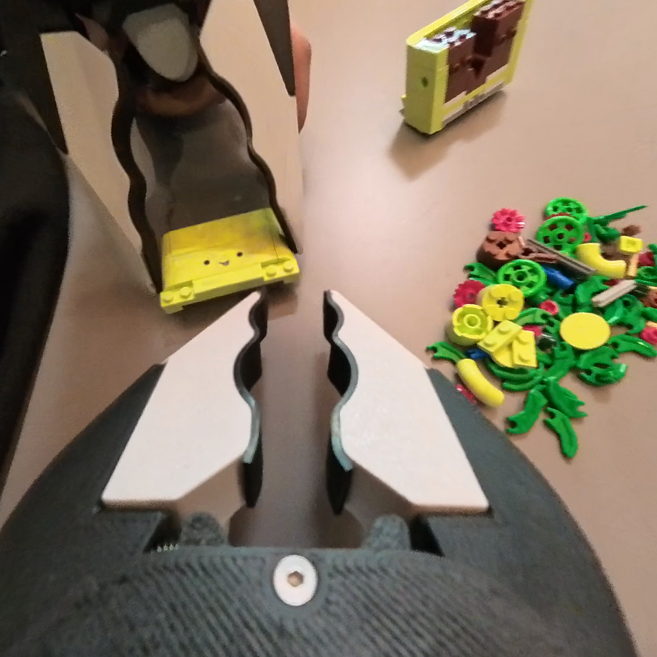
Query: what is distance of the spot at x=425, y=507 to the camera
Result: 6.5 centimeters, roughly.
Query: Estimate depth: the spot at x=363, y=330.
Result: About 10.9 centimeters.
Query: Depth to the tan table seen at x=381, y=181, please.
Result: That's 20.6 centimeters.
